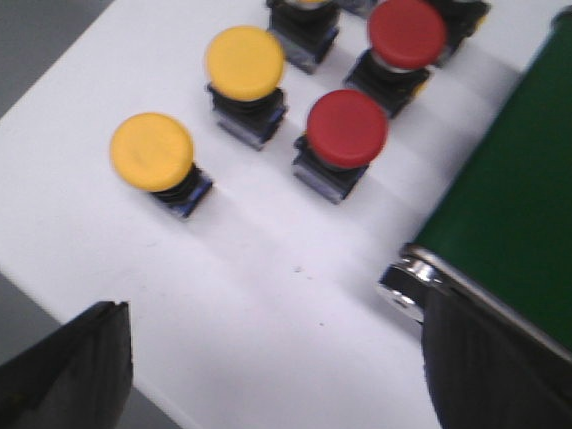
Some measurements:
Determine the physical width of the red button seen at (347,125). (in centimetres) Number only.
3.8
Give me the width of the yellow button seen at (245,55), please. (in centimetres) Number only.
3.7
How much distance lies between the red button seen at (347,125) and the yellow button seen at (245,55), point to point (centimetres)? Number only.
5.9
